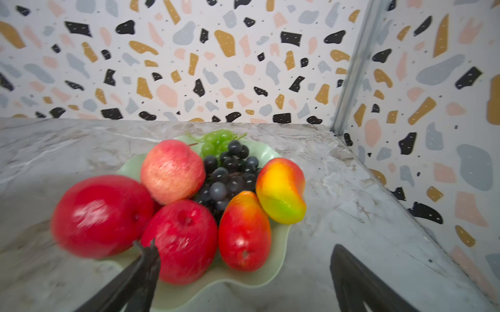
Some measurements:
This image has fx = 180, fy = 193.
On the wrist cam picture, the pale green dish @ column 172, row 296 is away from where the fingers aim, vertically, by 5.6cm down.
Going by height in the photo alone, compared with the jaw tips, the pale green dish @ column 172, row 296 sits lower.
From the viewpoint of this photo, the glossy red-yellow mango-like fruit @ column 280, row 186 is 15.5cm away.
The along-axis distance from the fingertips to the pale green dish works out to 0.9cm.
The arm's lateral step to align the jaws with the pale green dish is 5.5cm left.
